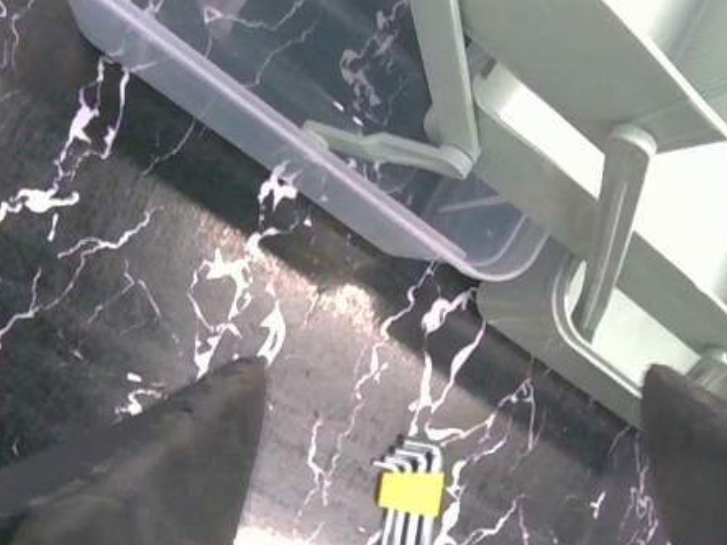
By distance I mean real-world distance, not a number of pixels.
how far pixel (225, 130) from pixel (453, 355)
Roughly is fine.
=> 17 cm
how far between pixel (355, 299) and pixel (527, 355)
Roughly is fine.
=> 11 cm
Could you work out the distance between pixel (109, 399) and pixel (389, 311)? Roughly is fine.
=> 14 cm
